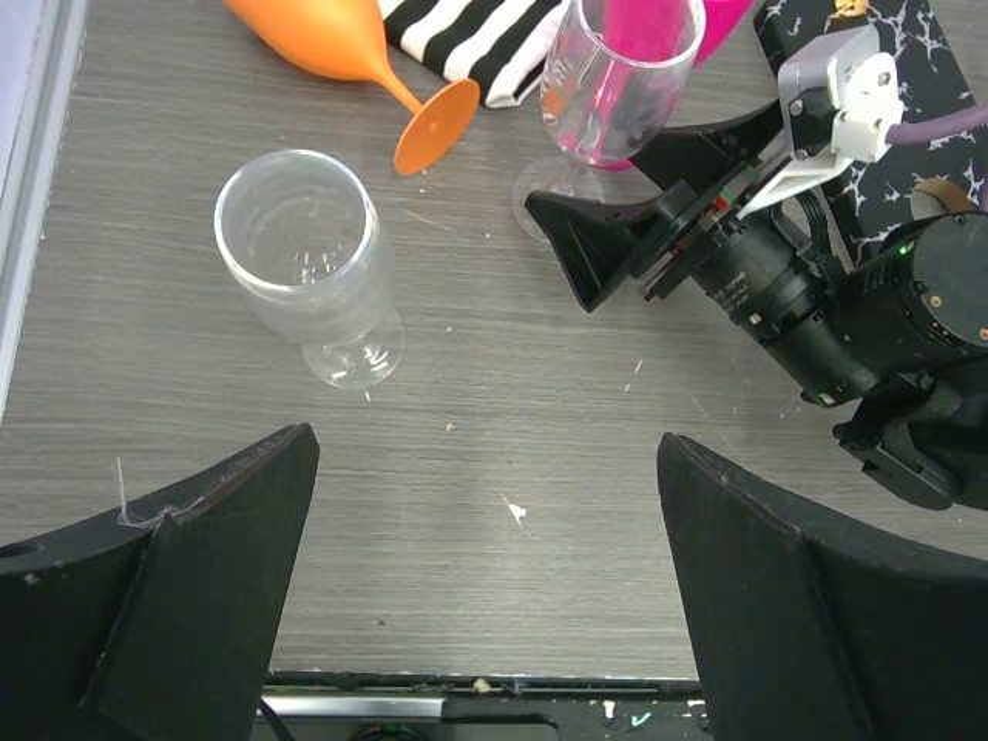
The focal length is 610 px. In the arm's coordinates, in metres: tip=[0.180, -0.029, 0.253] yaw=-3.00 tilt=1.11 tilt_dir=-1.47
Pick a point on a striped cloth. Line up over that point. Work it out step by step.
Striped cloth: at (491, 42)
Where the gripper would land: (452, 485)
Error right in the image ~ 0.019 m
Error up in the image ~ 0.315 m
Image right, in the arm's axes = (cos(yaw), sin(yaw)) = (cos(-3.00), sin(-3.00)) = (-0.990, -0.141)
Image up, in the arm's axes = (-sin(yaw), cos(yaw)) = (0.141, -0.990)
Move = error right * image right + error up * image up = 0.019 * (-0.990, -0.141) + 0.315 * (0.141, -0.990) = (0.026, -0.315) m
Goal = tip + move = (0.180, -0.029) + (0.026, -0.315) = (0.206, -0.344) m
Length of the move = sqrt(0.026**2 + (-0.315)**2) = 0.316 m
Lined up already (within 0.02 m)? 0.316 >= 0.02, so no
